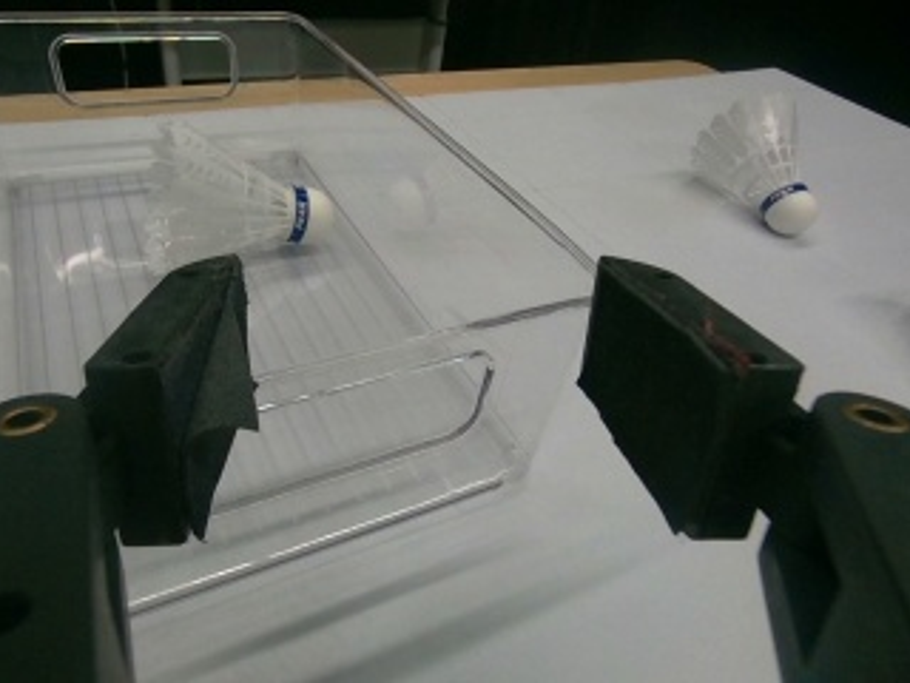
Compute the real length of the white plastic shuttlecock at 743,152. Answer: roughly 7.1cm
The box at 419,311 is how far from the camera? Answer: roughly 26.8cm
